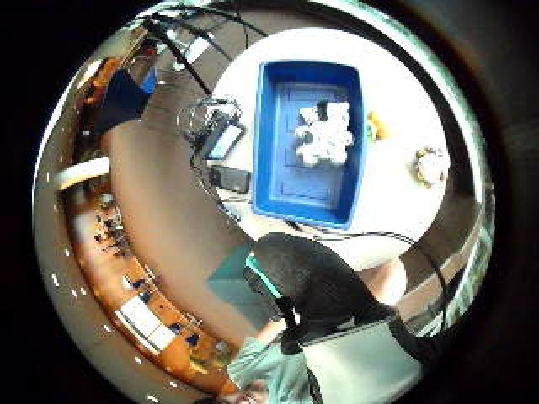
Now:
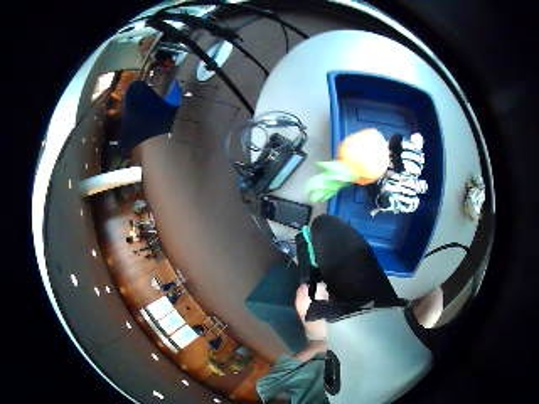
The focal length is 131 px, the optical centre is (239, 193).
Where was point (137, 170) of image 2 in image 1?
[105, 161]
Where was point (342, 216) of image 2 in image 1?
[276, 178]
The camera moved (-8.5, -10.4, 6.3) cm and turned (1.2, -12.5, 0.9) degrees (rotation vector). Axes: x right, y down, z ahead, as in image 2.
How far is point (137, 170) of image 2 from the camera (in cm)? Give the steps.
Match in image 1: (105, 161)
Lens distortion: too large to triangulate
Depth ≈ 295.6 cm
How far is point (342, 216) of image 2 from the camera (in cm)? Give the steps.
Match in image 1: (276, 178)
Lens distortion: too large to triangulate
Depth ≈ 29.9 cm
